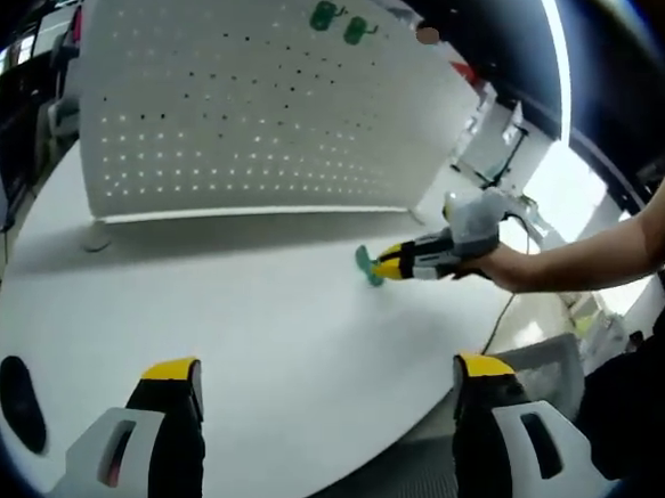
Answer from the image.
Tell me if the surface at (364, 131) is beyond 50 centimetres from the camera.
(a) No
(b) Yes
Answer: a
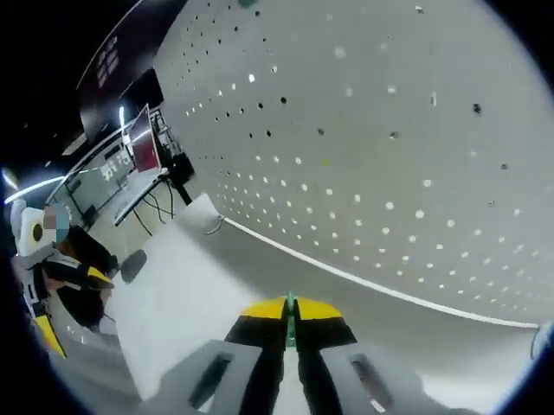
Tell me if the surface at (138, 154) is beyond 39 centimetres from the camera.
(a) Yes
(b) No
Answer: a
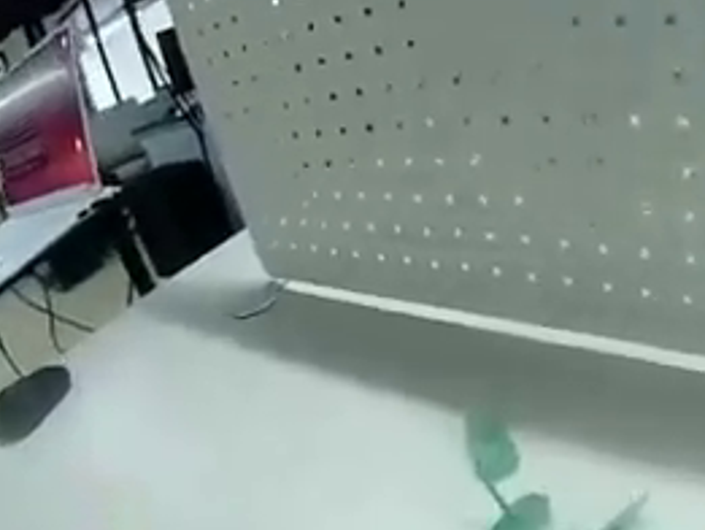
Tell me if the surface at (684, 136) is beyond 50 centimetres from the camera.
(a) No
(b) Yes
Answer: a
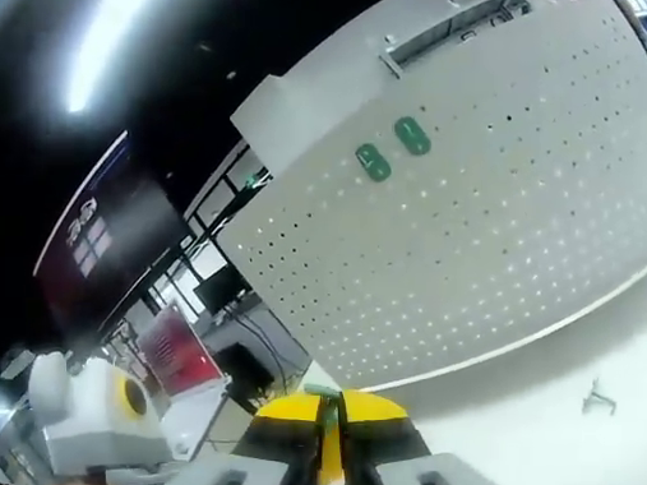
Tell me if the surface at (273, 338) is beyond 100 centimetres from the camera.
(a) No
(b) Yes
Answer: b
